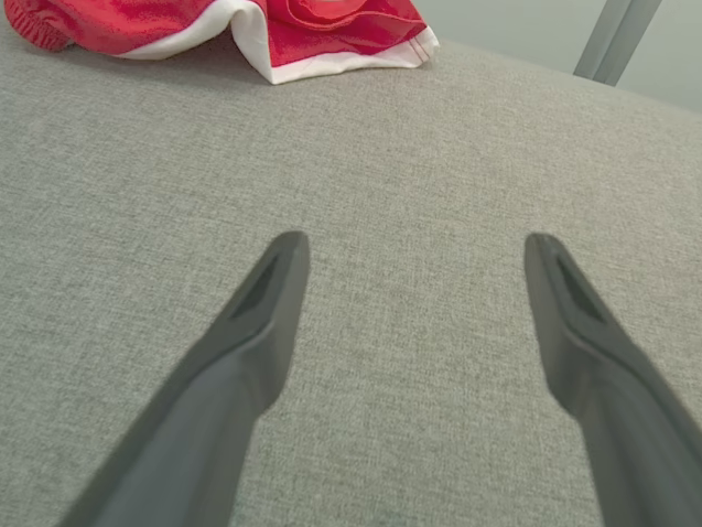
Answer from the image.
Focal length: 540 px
Question: Say whether the spot at pixel (284, 523) is located less than 9.8 cm from the camera that shot this. Write 1 for yes and 0 for no.
Answer: 0

Question: Find the depth of the spot at pixel (679, 98). Tell me briefly.
Answer: That's 74 cm.

Question: Is the spot at pixel (92, 458) less than 8 cm from the camera? Write 1 for yes and 0 for no.
Answer: 0

Question: What distance is the spot at pixel (503, 522) from the camera at? Tell me briefly.
Answer: 17 cm or so.

Question: Give the depth of the spot at pixel (500, 128) relative to the camera. Tell me briefly.
Answer: It's roughly 32 cm from the lens.

Question: Could you check if the spot at pixel (269, 219) is closer to the camera than 40 cm? Write 1 for yes and 0 for no.
Answer: 1

Question: Tell me the distance from the viewpoint to the spot at pixel (342, 386). Tell me briefly.
Answer: Approximately 19 cm.

Question: Tell me the distance between the spot at pixel (92, 458) and the spot at pixel (503, 522). Tell me briefly.
Answer: About 12 cm apart.

